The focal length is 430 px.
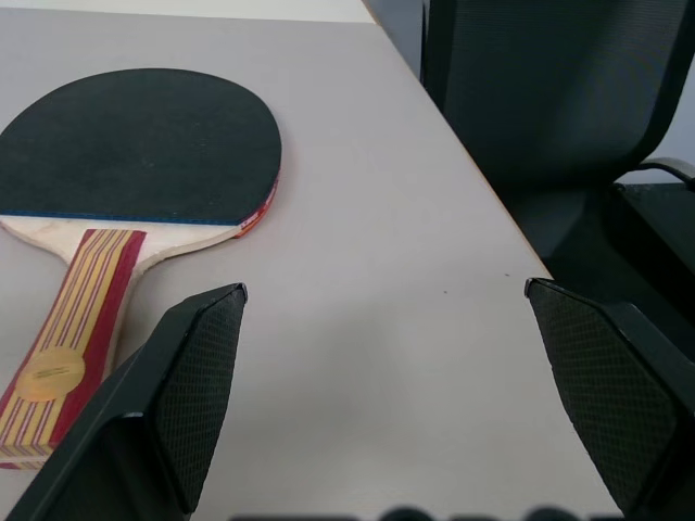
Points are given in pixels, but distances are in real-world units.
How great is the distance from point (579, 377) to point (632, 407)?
0.58 inches

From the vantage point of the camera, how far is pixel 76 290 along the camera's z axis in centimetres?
17.8

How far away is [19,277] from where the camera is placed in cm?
21.1

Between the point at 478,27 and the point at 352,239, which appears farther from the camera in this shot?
the point at 478,27

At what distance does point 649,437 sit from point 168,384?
7.4 centimetres

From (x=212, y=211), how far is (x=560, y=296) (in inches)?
7.30

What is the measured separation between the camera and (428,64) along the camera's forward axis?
57.2cm

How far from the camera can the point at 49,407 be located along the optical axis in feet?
0.463

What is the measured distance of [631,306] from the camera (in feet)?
0.255

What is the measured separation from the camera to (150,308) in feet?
0.655

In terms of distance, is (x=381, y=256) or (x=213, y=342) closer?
(x=213, y=342)

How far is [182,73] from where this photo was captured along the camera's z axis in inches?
13.04

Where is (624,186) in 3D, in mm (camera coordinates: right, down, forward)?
(449, -118, 673)

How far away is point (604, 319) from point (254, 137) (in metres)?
0.249

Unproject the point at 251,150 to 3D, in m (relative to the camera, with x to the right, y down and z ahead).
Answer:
(-0.057, -0.070, 0.272)

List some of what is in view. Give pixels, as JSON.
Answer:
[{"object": "black chair", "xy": [543, 109]}]

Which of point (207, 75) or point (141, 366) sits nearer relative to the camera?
point (141, 366)

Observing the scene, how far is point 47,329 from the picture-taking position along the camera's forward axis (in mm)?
163
